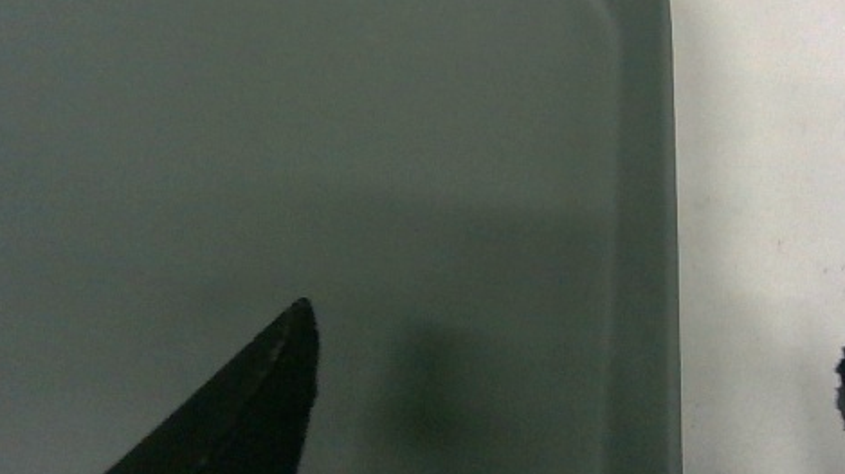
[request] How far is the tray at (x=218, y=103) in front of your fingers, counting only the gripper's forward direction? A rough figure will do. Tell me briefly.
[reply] 6 cm forward.
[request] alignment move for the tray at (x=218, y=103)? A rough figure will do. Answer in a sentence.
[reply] Shift 7 cm left and 0 cm up.
